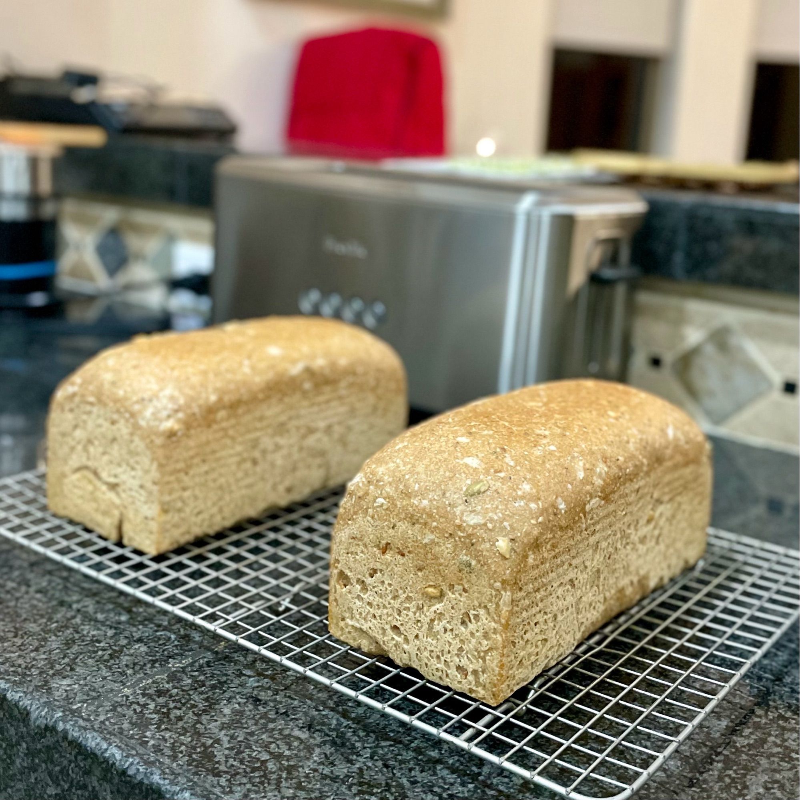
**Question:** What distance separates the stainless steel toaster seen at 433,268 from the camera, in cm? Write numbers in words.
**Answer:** one hundred thirty-three centimetres

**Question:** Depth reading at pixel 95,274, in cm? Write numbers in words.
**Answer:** one hundred eighty-nine centimetres

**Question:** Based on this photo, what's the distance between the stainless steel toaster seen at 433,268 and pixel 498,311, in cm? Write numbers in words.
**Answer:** eight centimetres

